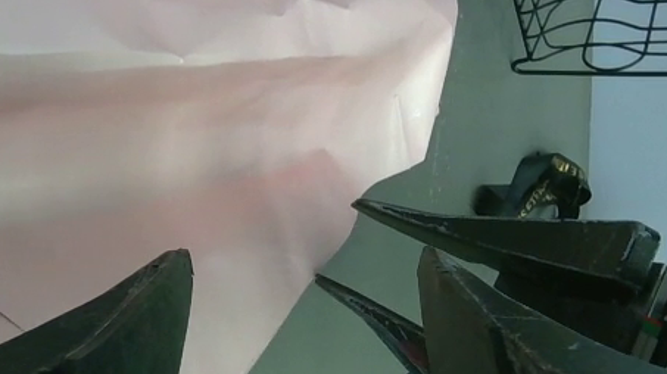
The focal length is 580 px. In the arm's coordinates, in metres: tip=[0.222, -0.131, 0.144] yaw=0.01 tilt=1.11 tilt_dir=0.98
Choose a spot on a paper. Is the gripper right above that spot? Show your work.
Paper: pixel (24, 62)
Going straight down, the gripper lands at: (70, 227)
Error right in the image ≈ -0.021 m
Error up in the image ≈ 0.064 m
Image right, in the arm's axes = (cos(yaw), sin(yaw)) = (cos(0.01), sin(0.01)) = (1.000, 0.010)
Image up, in the arm's axes = (-sin(yaw), cos(yaw)) = (-0.010, 1.000)
Move = error right × image right + error up × image up = -0.021 × (1.000, 0.010) + 0.064 × (-0.010, 1.000) = (-0.022, 0.064) m
New position = tip + move = (0.222, -0.131) + (-0.022, 0.064) = (0.200, -0.067) m
Distance to move = √((-0.022)² + 0.064²) = 0.068 m
Lined up (within 0.02 m)? 0.068 ≥ 0.02, so no
